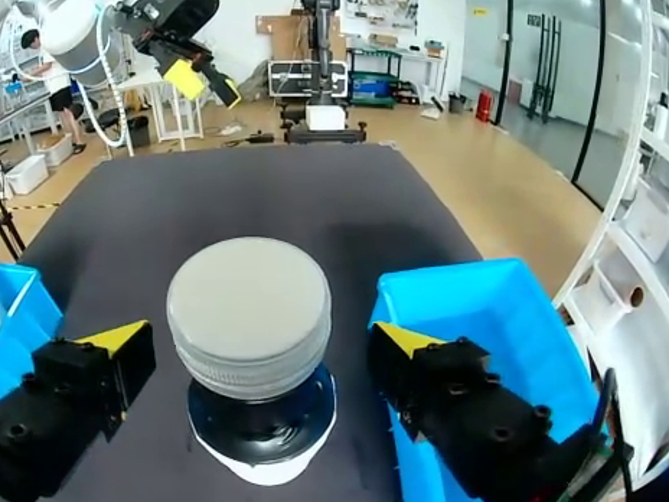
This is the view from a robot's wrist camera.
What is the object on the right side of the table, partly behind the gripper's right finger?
A blue plastic bin
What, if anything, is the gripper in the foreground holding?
The gripper is not holding anything; its fingers are open.
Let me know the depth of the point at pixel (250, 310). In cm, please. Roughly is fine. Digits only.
7
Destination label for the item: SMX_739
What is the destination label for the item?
The destination label for the item is SMX_739.
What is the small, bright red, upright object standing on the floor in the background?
A fire extinguisher
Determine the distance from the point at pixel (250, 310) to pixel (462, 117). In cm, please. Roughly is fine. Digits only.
440
